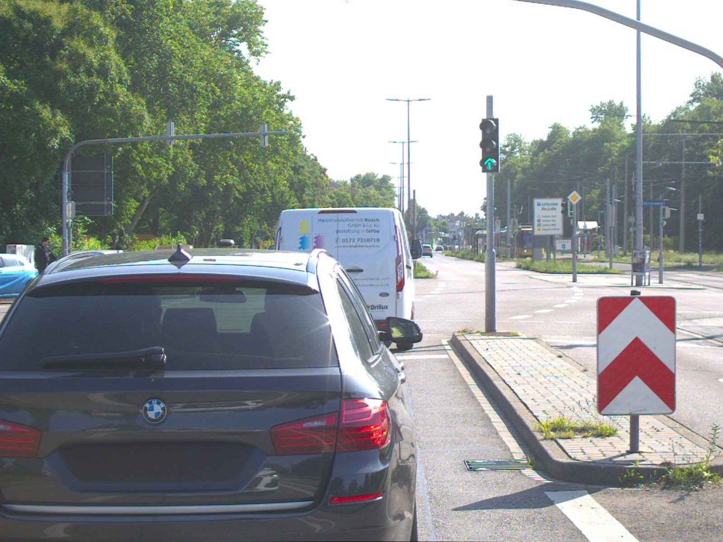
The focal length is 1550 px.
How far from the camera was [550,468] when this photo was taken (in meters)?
10.3

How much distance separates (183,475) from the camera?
5236mm

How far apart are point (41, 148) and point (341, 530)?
5162cm

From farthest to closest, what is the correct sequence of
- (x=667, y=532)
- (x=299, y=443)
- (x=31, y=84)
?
(x=31, y=84)
(x=667, y=532)
(x=299, y=443)

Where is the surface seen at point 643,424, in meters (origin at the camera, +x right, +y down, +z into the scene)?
(2.13, 1.15, 11.72)

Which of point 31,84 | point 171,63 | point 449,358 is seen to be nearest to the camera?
point 449,358

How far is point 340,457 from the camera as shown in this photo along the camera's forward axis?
5.33 meters

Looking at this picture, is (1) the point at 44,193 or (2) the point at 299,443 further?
(1) the point at 44,193

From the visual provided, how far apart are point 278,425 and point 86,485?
682 mm

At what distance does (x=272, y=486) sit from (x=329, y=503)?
20 cm

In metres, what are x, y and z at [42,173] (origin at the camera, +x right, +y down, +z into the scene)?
(-11.61, -3.52, 56.43)

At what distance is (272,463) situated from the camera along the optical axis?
5248 mm

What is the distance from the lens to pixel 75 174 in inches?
2544

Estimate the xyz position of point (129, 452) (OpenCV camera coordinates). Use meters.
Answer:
(-0.80, 0.62, 5.30)

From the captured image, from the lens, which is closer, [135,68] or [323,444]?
[323,444]

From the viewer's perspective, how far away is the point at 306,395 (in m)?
5.33

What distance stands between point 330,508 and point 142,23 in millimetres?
62658

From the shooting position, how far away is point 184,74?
6647 cm

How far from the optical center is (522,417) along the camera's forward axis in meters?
13.0

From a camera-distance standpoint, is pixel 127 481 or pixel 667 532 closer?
pixel 127 481

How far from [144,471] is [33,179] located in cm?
5752

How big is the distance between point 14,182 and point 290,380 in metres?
55.1

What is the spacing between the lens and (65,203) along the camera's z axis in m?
62.1
